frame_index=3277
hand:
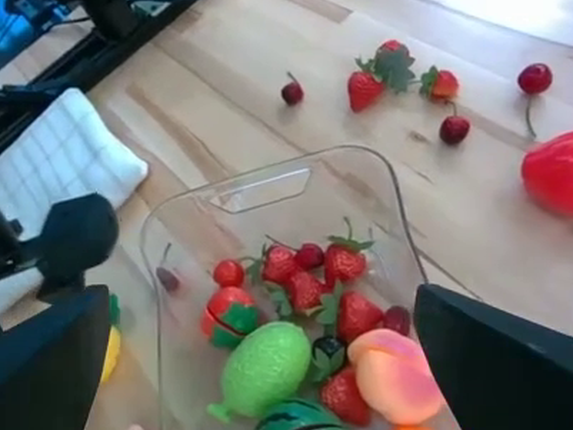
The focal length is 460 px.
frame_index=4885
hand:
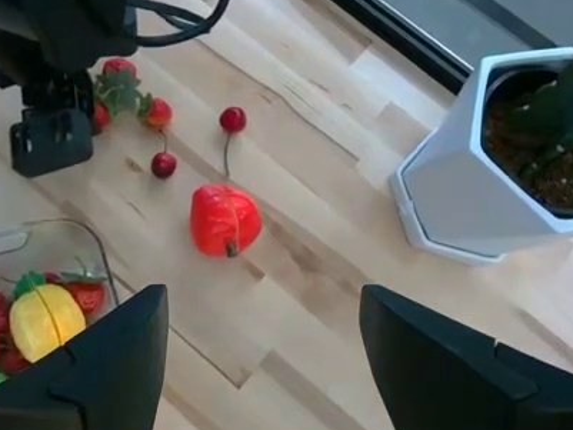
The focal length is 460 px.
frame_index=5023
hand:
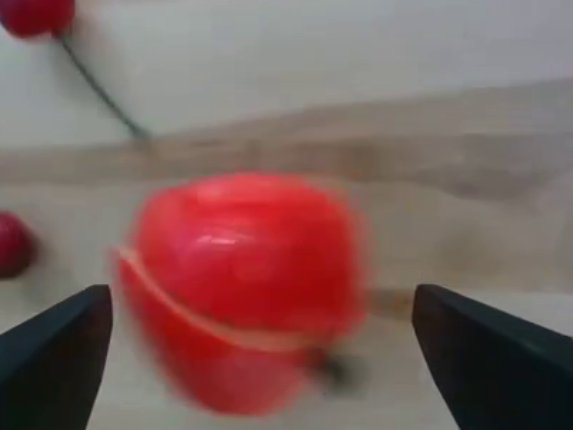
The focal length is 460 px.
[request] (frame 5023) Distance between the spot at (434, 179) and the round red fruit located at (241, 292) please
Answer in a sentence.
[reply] Between the spot at (434, 179) and the round red fruit located at (241, 292), the distance is 7.1 cm.
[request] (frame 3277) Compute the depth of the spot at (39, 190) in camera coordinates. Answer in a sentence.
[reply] The estimated depth of the spot at (39, 190) from the camera is 46.4 cm.
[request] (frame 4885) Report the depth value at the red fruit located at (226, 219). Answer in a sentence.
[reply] The distance from the camera to the red fruit located at (226, 219) comes out to 36.5 cm.
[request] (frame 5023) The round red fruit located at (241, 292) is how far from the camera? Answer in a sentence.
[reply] From the lens, the round red fruit located at (241, 292) is about 10.0 cm away.
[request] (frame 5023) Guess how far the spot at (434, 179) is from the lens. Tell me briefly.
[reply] The spot at (434, 179) is at a depth of 14.0 cm.
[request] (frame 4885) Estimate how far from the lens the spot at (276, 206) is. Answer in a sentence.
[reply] Looking through the camera, the spot at (276, 206) is about 42.8 cm away.
